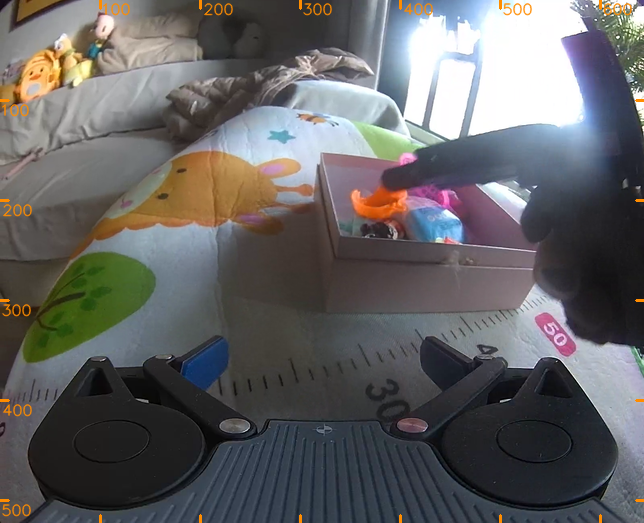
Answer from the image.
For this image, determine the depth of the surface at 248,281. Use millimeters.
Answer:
253 mm
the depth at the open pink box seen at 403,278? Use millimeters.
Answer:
215 mm
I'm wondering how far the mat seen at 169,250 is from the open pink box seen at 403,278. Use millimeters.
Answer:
218 mm
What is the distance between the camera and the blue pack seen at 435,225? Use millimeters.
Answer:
271 mm
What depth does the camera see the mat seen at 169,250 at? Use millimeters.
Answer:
270 mm
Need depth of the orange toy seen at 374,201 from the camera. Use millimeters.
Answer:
289 mm
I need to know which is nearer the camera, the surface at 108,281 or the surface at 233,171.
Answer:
the surface at 108,281
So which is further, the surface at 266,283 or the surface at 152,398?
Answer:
the surface at 266,283
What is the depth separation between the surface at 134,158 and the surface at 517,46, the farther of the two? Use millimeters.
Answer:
841 mm
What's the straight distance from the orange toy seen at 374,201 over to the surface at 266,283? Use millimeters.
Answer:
131 mm
